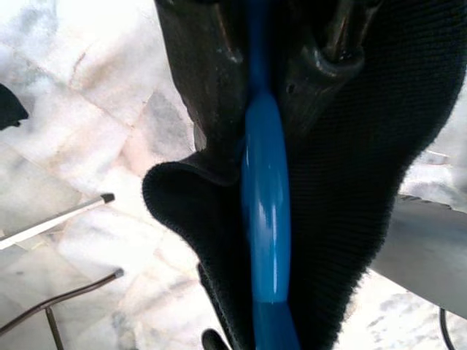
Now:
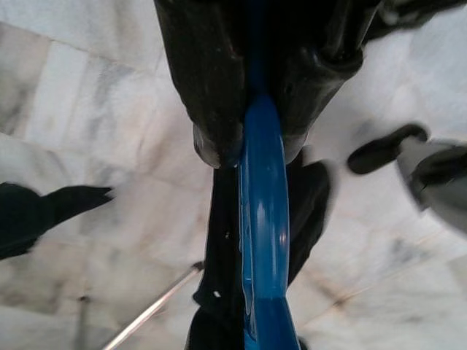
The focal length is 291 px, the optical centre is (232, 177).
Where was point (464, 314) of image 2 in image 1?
hidden
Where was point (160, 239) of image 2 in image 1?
[75, 161]
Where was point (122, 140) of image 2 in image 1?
[61, 48]
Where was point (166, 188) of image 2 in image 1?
[95, 114]
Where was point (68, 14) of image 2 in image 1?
out of view
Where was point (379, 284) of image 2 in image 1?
hidden
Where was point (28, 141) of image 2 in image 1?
out of view
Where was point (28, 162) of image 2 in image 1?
out of view
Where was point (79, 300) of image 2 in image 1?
out of view
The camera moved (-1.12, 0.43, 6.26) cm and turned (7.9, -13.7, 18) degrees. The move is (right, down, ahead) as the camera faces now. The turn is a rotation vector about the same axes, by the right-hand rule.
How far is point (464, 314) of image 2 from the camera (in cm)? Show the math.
Match in image 1: hidden, so can't triangulate
Estimated depth ≈ 82.1 cm
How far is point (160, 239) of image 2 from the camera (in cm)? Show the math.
Match in image 1: (75, 161)
Lens distortion: small
With the camera's turn undone = (75, 161) rotated by (-7.9, 13.7, -18) degrees = (162, 236)
Shift in y = 236 - 239 = -3 px, too small to triangulate
Estimated depth ≈ 90.1 cm
